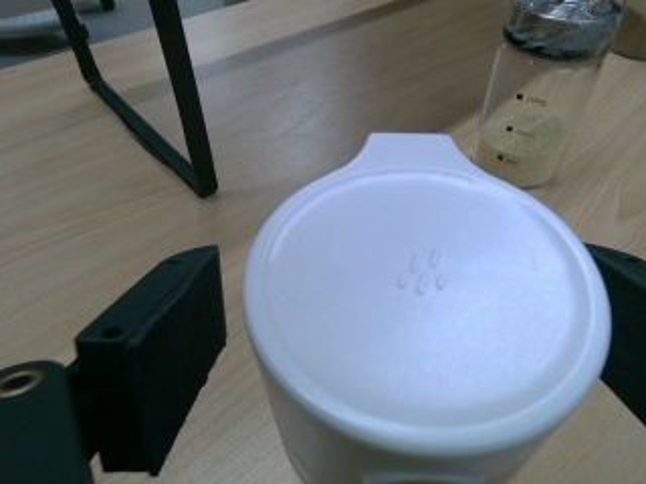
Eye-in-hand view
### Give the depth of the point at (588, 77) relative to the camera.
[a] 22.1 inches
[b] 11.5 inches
b

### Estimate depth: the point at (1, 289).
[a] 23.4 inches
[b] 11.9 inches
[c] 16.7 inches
b

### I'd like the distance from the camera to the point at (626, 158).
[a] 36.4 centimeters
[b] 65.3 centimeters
a

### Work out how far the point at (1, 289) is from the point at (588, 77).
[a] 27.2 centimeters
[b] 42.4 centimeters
b

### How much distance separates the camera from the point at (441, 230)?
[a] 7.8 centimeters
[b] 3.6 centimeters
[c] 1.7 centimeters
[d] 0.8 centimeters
a

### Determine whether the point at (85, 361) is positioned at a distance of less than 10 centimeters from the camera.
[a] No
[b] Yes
b

